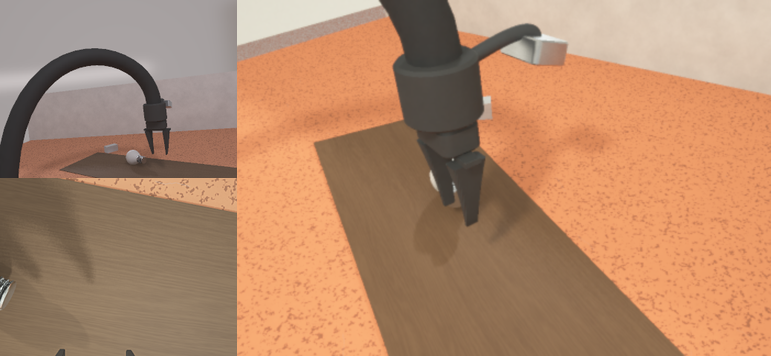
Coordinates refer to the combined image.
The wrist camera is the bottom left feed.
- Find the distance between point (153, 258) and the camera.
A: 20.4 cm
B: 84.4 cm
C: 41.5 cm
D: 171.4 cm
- A
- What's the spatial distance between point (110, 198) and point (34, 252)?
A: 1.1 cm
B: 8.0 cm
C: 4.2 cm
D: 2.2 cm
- B
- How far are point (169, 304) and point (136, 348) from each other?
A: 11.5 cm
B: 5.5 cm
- B
